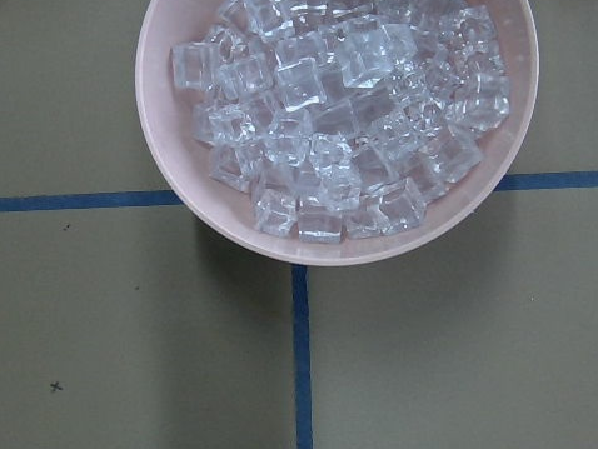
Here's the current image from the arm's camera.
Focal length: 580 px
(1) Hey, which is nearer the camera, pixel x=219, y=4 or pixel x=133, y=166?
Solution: pixel x=219, y=4
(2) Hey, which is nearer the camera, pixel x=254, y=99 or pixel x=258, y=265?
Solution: pixel x=254, y=99
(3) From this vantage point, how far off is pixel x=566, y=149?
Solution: 367 mm
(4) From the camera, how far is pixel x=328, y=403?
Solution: 371 mm
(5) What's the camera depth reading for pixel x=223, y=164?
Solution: 328 mm
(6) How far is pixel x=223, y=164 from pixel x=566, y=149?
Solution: 217 mm
